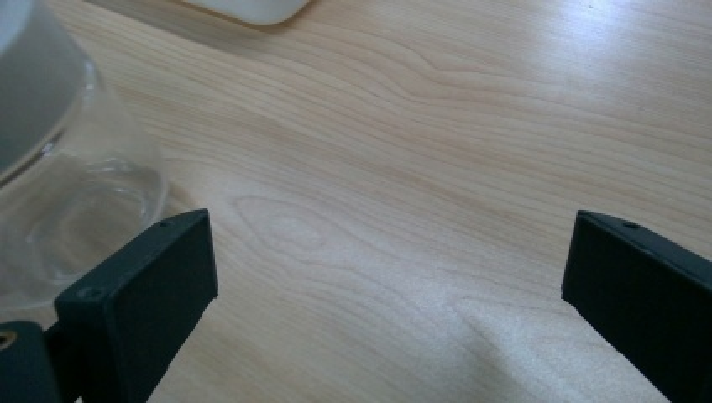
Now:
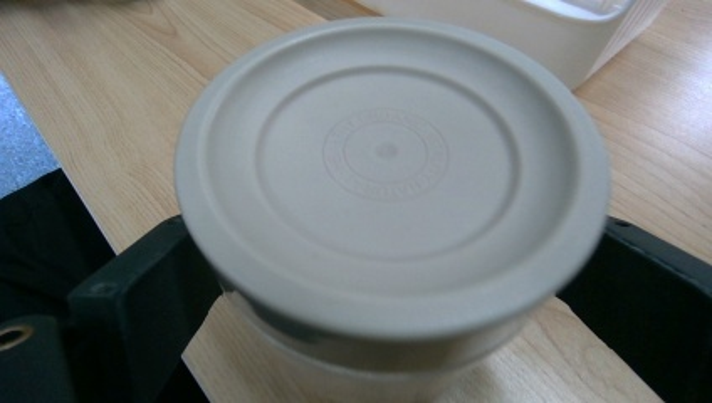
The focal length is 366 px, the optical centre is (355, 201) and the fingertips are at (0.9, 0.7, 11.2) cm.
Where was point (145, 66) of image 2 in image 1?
out of view
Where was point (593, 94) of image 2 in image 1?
[320, 18]
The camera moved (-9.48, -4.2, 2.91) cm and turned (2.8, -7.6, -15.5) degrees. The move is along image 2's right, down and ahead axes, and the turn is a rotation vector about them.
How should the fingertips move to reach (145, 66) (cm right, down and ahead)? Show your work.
In image 1: out of view, so can't triangulate
Estimated depth ≈ 22.8 cm
Right of the camera = (x − centre x) × depth ÷ focal length = (145 − 355) × 22.8 ÷ 366 = -13.1 cm
Down from the camera = (y − centre y) × depth ÷ focal length = (66 − 201) × 22.8 ÷ 366 = -8.4 cm
Offset = (right, down, depth) − fingertips = (-13.1, -8.4, 22.8) − (0.9, 0.7, 11.2) = (-14.0, -9.1, 11.6) cm
Between the fingers? no
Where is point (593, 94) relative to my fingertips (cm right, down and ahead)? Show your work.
In image 1: (320, 18)
Lens distortion: small
With the camera's turn undone = (320, 18) rotated by (-2.8, 7.6, 15.5) degrees = (415, 43)
Disparity in x = 415 − 593 = -178 px
Pixels from centre = 415 − 355 = 60 px
Depth = (focal length × move right − pixels from centre × move ahead) ÷ disparity = (366 × (-9.48) − 60 × 2.91) ÷ (-178) = (-3469.68 − 174.6) ÷ (-178) = -3644.28 ÷ (-178) = 20.5 cm
Right of the camera = (x − centre x) × depth ÷ focal length = (593 − 355) × 20.5 ÷ 366 = 13.3 cm
Down from the camera = (y − centre y) × depth ÷ focal length = (94 − 201) × 20.5 ÷ 366 = -6.0 cm
Offset = (right, down, depth) − fingertips = (13.3, -6.0, 20.5) − (0.9, 0.7, 11.2) = (12.4, -6.7, 9.3) cm
Between the fingers? no
